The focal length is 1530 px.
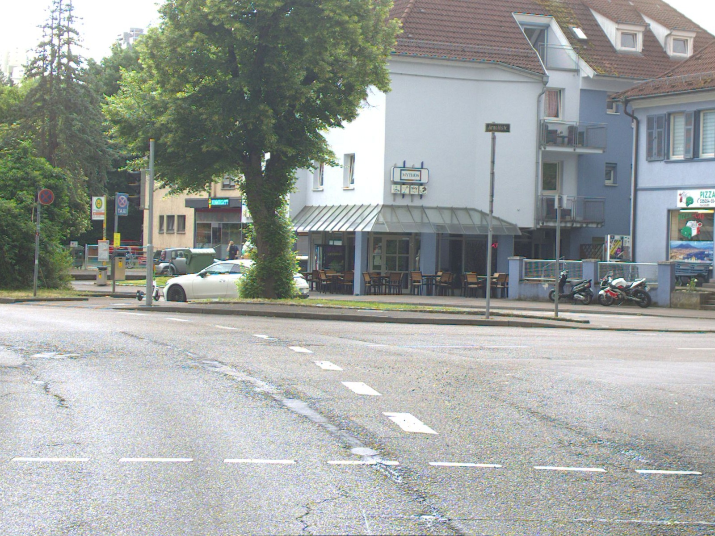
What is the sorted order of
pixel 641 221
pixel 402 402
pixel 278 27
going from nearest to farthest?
pixel 402 402 → pixel 278 27 → pixel 641 221

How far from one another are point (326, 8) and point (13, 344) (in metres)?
15.7

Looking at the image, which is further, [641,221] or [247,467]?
[641,221]

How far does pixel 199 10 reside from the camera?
36557 millimetres

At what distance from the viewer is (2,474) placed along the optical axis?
32.1 feet

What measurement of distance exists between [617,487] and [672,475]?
89 centimetres

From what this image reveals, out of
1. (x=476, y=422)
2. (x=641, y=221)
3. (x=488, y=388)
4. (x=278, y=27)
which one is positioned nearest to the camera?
(x=476, y=422)

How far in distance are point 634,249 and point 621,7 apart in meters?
14.3

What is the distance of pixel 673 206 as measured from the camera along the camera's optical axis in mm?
53493

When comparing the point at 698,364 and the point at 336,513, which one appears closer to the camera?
the point at 336,513

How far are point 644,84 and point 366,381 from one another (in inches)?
1830

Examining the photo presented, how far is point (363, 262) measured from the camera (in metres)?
63.6

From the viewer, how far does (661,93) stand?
5338 cm

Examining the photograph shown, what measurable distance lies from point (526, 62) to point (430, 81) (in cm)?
392

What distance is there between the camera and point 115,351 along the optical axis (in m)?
20.5

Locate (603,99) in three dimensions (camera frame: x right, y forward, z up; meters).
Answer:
(9.75, 60.60, 6.61)

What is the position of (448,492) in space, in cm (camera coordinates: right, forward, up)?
(56, 934, -136)

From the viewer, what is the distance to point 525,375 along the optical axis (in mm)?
18812

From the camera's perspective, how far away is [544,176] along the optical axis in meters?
58.3

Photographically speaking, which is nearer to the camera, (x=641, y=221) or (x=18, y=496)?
(x=18, y=496)

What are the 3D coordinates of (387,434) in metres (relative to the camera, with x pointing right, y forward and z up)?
(0.24, 12.13, -1.32)

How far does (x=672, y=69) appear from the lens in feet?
202

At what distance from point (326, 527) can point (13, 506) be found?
184cm
